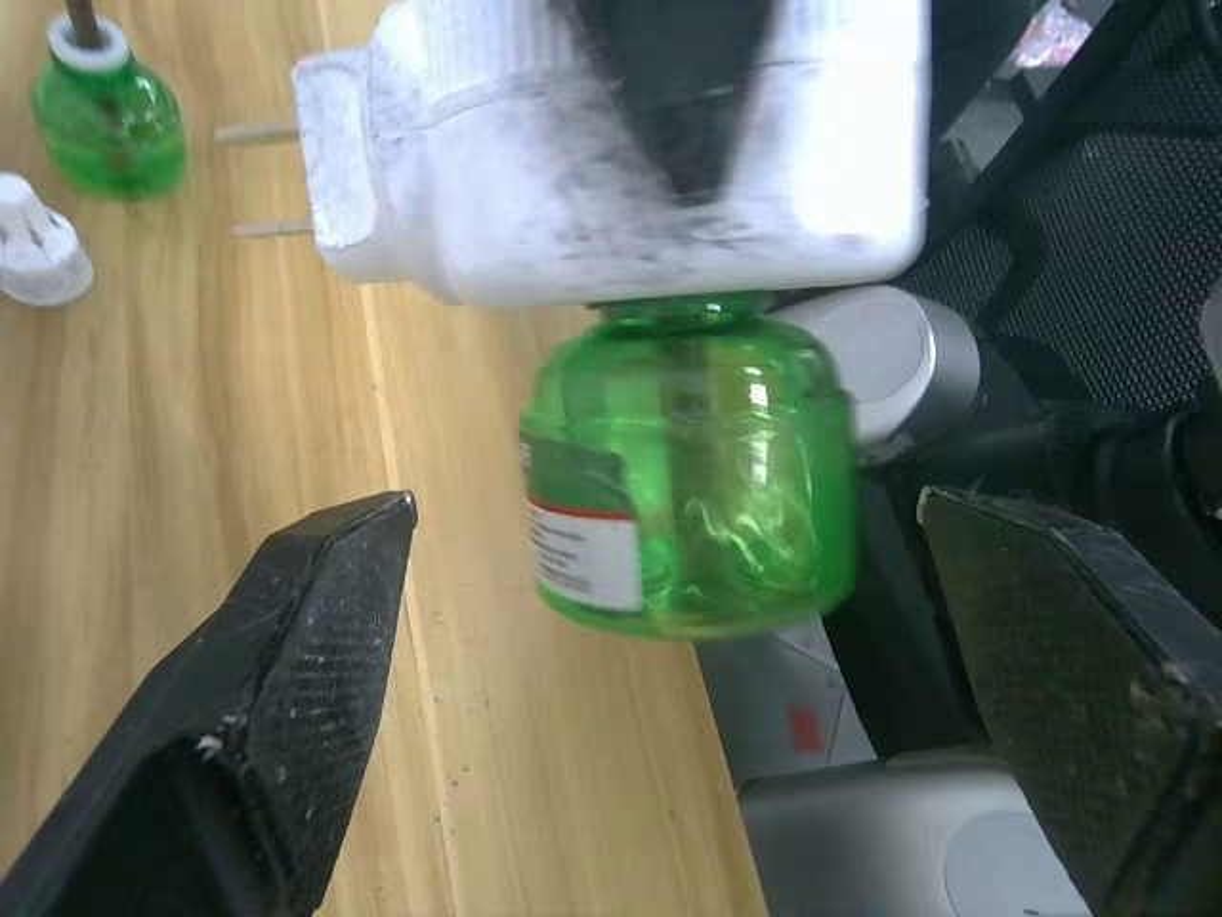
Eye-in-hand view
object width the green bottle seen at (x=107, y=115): 4.0 cm
